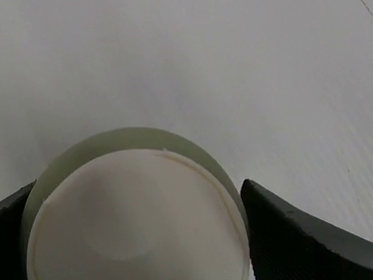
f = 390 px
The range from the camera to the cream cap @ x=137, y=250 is 10 cm.
